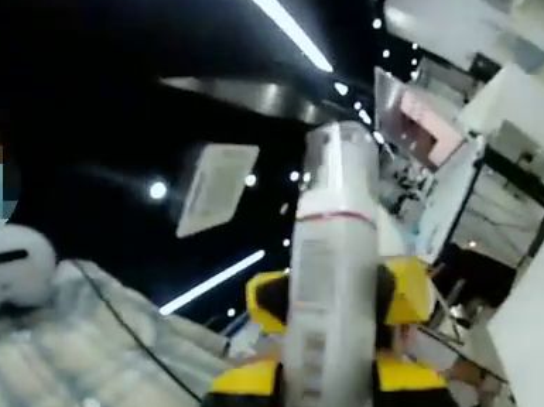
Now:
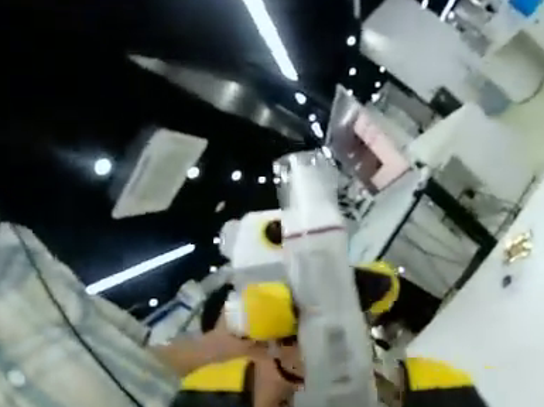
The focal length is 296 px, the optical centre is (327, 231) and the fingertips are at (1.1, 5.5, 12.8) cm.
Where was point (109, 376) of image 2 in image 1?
[188, 393]
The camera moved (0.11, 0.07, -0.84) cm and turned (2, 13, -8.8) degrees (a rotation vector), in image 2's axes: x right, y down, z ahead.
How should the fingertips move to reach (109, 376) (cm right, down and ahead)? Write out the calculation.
In image 1: (188, 393)
Lens distortion: too large to triangulate
Depth by eye ≈ 16.5 cm
Right of the camera ≈ -17.2 cm
Down from the camera ≈ 11.5 cm
Offset = (right, down, depth) − fingertips = (-17.2, 11.5, 16.5) − (1.1, 5.5, 12.8) = (-18.3, 6.0, 3.7) cm
Is that point where the fingertips would close? no
